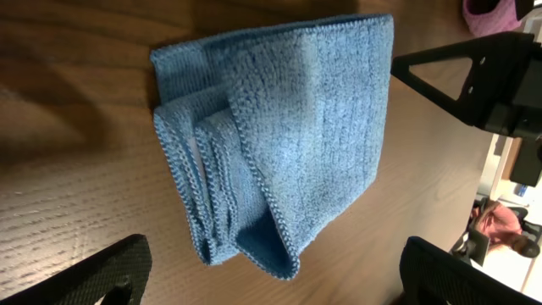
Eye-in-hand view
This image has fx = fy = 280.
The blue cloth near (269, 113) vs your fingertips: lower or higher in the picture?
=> Higher
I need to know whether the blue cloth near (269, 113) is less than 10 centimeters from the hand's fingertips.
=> Yes
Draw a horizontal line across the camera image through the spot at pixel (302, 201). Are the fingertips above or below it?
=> Below
